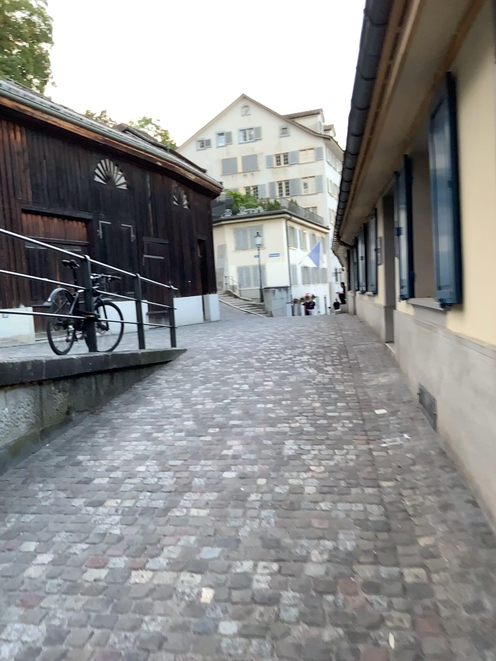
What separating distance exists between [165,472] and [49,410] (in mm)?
1393

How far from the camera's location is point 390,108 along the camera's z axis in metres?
3.93

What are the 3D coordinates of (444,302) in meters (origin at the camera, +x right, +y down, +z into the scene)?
(1.14, -0.12, 3.17)

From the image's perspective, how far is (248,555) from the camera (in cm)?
257

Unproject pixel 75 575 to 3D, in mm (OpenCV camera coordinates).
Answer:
(-774, 1137, 2480)

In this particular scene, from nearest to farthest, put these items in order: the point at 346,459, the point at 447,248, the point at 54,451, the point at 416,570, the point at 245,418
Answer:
the point at 416,570, the point at 447,248, the point at 346,459, the point at 54,451, the point at 245,418

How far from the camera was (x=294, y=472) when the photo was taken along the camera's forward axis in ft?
11.4

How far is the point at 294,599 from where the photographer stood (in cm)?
223

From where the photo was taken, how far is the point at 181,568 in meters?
2.50

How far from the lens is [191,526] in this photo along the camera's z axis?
2865mm

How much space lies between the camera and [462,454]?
3.09 m

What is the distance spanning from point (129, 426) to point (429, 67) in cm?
342

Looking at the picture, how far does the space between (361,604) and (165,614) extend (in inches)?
30.5

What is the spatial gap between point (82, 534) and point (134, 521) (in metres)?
0.27

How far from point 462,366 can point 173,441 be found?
2.19m

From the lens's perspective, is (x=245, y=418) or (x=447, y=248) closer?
(x=447, y=248)

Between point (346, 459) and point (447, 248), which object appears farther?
point (346, 459)

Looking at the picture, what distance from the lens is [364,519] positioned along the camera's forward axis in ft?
9.35

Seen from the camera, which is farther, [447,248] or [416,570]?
[447,248]

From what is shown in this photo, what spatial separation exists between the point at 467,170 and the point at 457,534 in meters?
1.77

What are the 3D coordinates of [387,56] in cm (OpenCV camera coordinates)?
(80, -152, 315)

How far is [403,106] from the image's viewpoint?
381cm

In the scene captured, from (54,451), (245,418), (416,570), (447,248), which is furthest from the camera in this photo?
(245,418)
